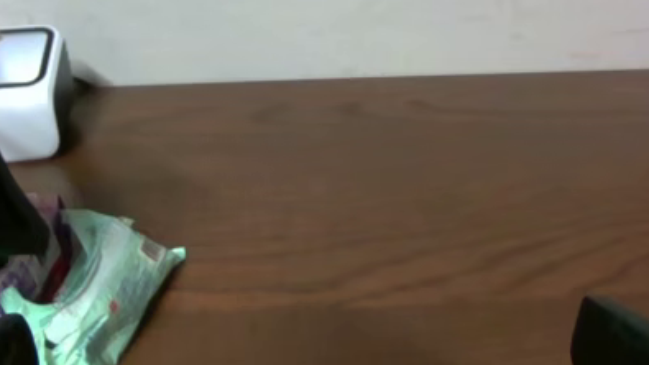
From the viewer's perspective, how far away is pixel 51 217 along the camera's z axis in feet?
1.004

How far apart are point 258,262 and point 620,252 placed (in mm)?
239

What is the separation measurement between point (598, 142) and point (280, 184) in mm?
290

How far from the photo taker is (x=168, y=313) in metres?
0.315

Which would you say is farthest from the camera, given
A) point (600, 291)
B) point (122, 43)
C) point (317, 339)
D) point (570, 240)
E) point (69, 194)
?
point (122, 43)

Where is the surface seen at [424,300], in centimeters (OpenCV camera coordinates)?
(5.9, 7.0, 32.7)

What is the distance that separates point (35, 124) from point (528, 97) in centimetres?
48.0

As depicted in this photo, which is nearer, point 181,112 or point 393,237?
point 393,237

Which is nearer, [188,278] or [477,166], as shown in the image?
[188,278]

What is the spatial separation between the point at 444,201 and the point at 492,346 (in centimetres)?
13.4

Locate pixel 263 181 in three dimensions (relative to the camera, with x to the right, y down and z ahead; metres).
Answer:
(-0.050, -0.001, 0.434)

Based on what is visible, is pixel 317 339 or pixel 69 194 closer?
pixel 317 339

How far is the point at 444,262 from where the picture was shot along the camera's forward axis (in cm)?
35.5

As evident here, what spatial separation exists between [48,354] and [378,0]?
460mm

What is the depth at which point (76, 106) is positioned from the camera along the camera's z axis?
54.8 centimetres

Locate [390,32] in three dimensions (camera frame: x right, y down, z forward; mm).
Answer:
(72, -166, 586)

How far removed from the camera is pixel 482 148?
479 mm

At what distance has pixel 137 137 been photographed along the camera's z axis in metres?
0.495

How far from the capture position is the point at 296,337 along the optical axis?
303 mm

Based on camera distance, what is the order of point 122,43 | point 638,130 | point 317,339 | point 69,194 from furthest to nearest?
point 122,43 > point 638,130 > point 69,194 > point 317,339

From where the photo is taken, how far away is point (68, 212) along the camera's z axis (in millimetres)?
321

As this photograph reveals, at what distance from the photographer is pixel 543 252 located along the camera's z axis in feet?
1.193

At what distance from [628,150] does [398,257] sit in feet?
0.849
